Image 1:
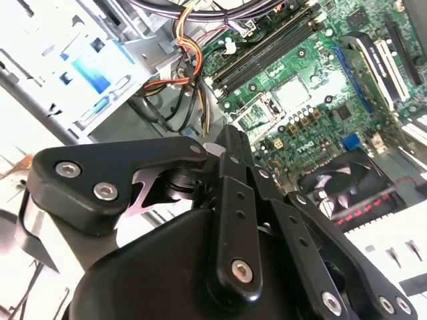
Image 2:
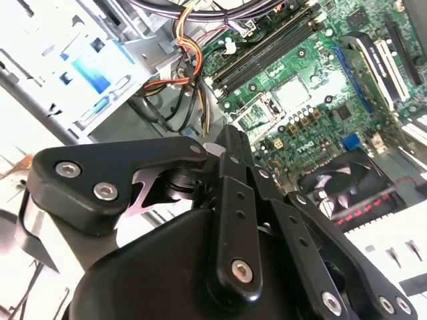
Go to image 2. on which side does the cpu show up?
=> right
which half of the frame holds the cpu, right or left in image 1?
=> right
